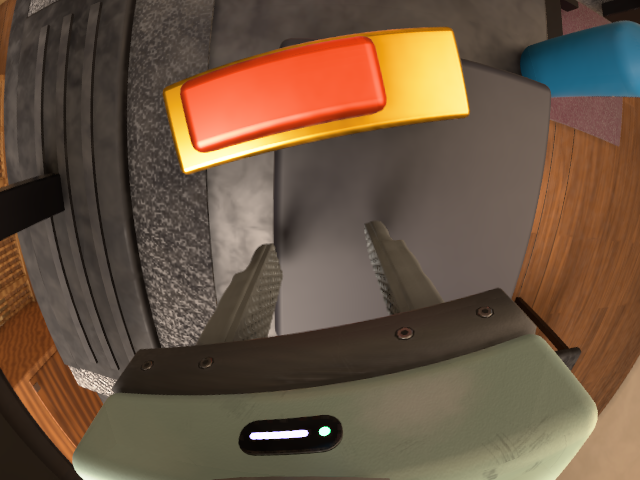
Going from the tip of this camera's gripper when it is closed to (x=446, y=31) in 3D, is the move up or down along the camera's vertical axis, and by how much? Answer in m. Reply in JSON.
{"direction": "up", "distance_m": 0.114}

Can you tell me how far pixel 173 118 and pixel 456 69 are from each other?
5.90 inches

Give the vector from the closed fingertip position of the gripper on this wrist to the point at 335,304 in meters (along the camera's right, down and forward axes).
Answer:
(0.010, 0.040, 0.029)

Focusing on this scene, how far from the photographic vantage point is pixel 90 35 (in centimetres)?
21.4

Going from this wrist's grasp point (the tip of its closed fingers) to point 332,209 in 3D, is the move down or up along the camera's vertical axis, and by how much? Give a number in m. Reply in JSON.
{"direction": "up", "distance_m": 0.026}

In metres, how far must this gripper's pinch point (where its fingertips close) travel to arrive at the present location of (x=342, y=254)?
0.021

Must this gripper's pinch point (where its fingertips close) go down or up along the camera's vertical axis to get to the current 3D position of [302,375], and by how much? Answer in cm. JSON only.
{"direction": "down", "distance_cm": 2.3}

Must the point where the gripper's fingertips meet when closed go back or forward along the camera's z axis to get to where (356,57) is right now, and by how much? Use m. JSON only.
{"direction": "back", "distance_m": 0.078}

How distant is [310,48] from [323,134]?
0.145 ft

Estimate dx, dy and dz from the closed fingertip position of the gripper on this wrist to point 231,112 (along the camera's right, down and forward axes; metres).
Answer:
(-0.039, -0.061, -0.070)

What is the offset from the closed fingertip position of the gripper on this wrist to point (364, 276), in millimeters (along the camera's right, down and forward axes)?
(30, 19, 21)

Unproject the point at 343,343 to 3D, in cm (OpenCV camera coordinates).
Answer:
(0.6, 2.4, 6.8)

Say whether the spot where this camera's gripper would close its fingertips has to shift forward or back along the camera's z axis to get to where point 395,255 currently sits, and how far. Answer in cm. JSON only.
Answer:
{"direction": "back", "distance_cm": 5.8}

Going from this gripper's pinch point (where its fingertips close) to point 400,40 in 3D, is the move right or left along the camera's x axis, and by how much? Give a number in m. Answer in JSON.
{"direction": "right", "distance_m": 0.039}

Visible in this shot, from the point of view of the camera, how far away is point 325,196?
18.7 centimetres

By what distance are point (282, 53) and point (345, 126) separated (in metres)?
0.048

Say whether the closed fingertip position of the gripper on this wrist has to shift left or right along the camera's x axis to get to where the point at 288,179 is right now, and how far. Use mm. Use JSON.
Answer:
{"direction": "left", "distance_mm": 21}

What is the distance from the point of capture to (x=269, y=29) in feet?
0.812

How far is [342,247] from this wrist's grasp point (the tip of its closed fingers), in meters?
0.019

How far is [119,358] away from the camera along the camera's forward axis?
37.7 centimetres
